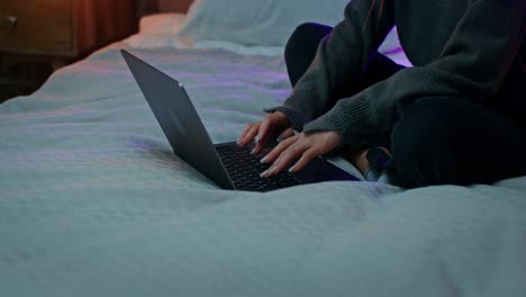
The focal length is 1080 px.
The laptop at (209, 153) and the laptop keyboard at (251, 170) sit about 0.16 m from each other.
